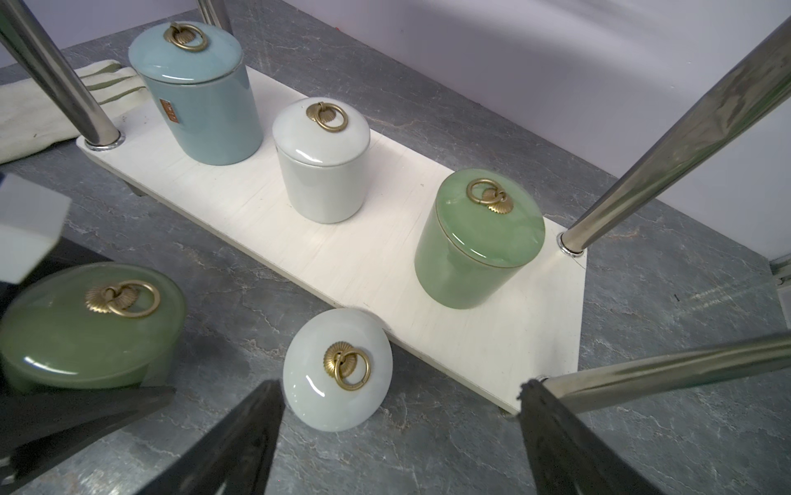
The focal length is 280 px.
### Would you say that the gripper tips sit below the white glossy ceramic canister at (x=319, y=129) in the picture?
yes

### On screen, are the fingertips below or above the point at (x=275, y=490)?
above

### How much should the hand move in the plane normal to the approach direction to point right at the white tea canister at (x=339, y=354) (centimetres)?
4.0 left, then 5.9 down

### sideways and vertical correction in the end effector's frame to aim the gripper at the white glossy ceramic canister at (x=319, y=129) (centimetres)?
5.9 left, then 6.5 up

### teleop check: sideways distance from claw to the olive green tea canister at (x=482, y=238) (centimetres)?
5.3 right

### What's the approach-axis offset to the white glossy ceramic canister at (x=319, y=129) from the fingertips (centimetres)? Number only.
15.5

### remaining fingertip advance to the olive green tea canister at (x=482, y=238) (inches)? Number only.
3.9

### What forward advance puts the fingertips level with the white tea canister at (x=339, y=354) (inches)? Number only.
2.8

